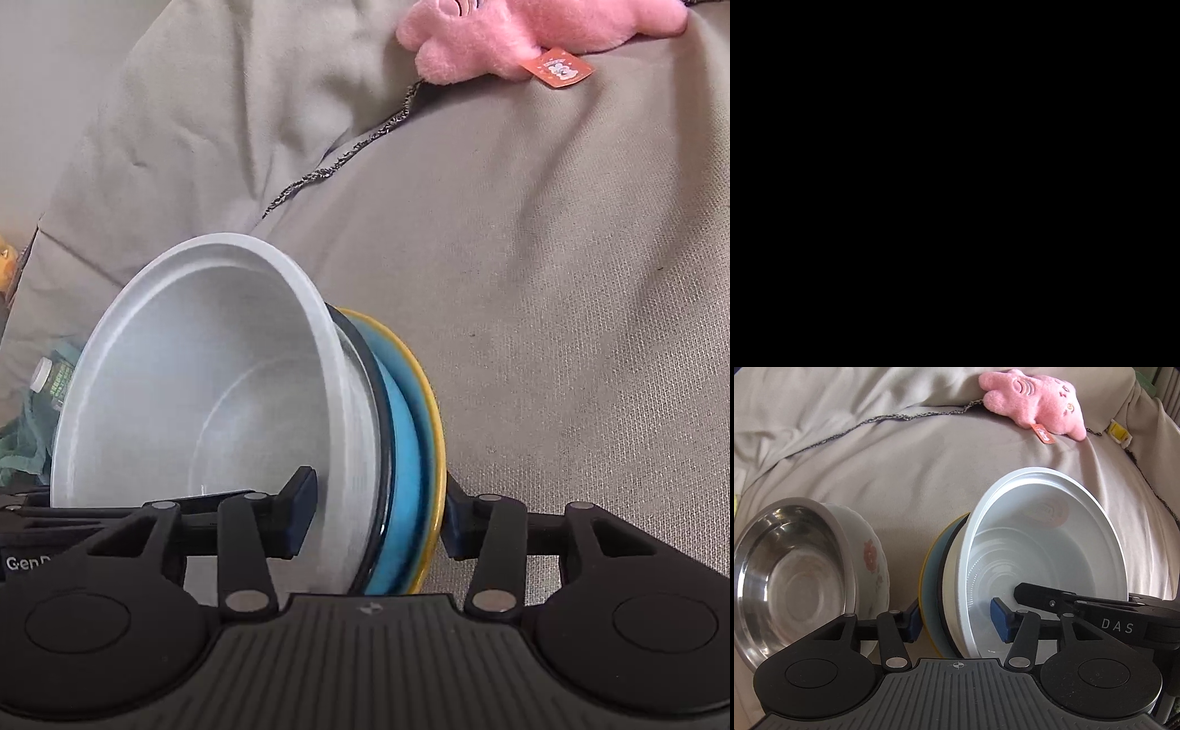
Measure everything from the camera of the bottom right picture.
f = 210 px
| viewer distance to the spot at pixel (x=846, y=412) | 283 mm |
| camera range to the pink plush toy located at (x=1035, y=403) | 295 mm |
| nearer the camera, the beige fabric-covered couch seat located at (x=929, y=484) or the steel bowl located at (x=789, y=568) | the steel bowl |
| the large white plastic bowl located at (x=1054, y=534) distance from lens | 152 mm |
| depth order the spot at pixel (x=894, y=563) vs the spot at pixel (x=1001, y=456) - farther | the spot at pixel (x=1001, y=456) |
